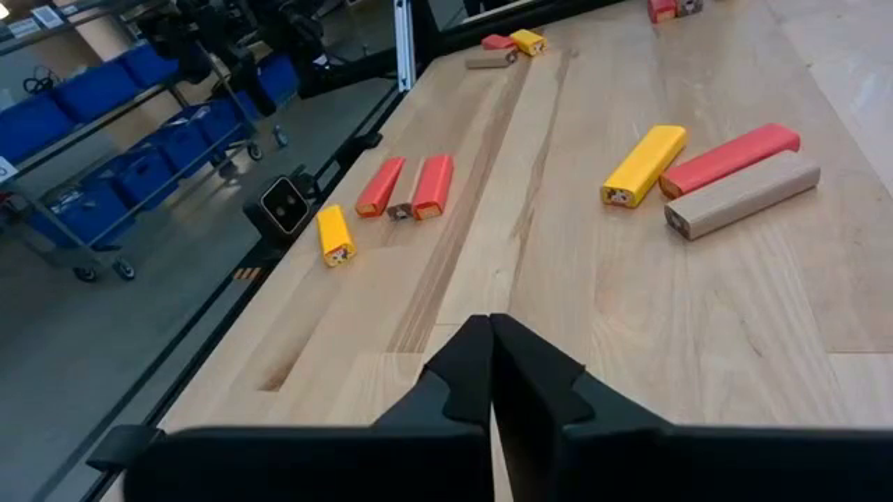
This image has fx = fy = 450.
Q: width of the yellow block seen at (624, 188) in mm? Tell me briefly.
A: Looks like 23 mm.
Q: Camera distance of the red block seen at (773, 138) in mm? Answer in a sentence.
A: It's 264 mm away.
